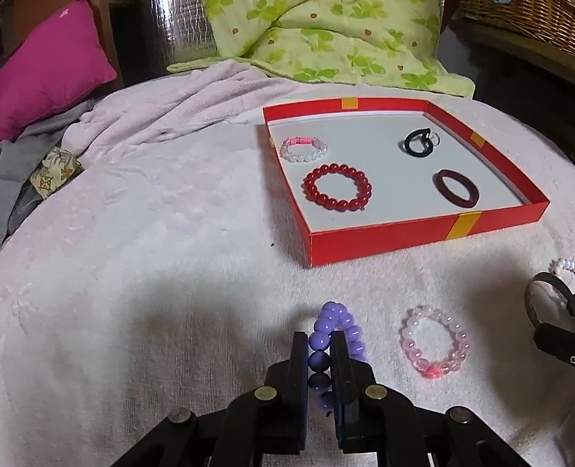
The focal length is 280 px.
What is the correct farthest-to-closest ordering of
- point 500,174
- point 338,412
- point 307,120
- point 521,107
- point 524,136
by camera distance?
point 521,107, point 524,136, point 307,120, point 500,174, point 338,412

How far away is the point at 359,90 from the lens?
523 millimetres

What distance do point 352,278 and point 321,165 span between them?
0.136m

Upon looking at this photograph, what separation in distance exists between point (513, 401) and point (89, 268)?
0.351 m

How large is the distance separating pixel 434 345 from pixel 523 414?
82 millimetres

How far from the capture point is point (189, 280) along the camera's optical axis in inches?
7.55

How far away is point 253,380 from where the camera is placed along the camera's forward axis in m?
0.137

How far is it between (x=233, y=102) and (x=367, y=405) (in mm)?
507

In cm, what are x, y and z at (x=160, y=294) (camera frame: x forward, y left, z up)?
(18.4, 9.4, -4.2)

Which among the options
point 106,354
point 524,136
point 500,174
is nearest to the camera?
point 106,354

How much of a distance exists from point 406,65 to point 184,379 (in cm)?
84.4

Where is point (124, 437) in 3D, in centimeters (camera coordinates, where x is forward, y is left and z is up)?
(11.1, 10.4, -11.6)

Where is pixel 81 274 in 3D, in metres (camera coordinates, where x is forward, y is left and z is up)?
(0.207, 0.198, -0.031)

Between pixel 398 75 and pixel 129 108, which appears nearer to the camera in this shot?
pixel 129 108

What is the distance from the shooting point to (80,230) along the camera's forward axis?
0.257 m

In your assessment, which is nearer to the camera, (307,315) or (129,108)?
(307,315)

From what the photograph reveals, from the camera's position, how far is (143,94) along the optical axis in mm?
461

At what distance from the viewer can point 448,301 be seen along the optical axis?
159 millimetres

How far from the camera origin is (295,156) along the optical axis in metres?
0.281

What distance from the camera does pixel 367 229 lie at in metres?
0.170

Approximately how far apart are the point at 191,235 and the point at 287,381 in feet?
0.566

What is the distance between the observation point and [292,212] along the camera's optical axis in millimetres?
224

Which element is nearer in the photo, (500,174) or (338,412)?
(338,412)
